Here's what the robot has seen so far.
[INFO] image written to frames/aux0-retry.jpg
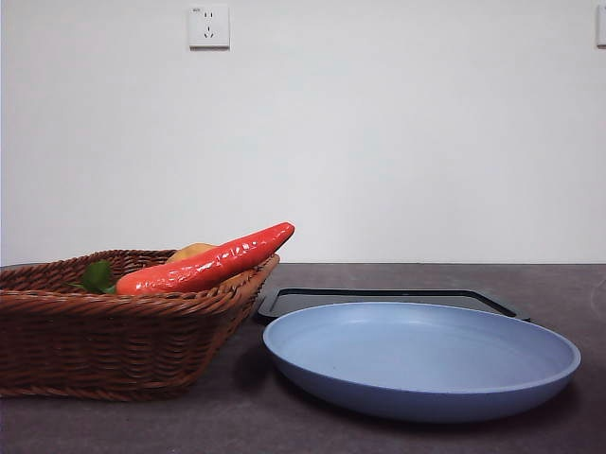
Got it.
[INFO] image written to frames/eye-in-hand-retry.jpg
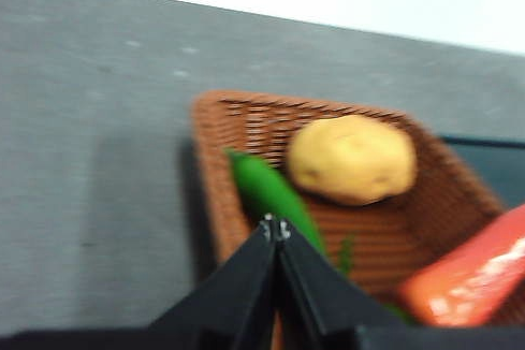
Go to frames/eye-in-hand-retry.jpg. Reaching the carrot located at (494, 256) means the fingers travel 11 centimetres right, 8 centimetres down and 10 centimetres forward.
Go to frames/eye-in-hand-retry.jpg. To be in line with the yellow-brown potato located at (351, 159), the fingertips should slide 5 centimetres right.
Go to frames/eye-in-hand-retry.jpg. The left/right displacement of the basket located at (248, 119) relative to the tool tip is 2 centimetres left.
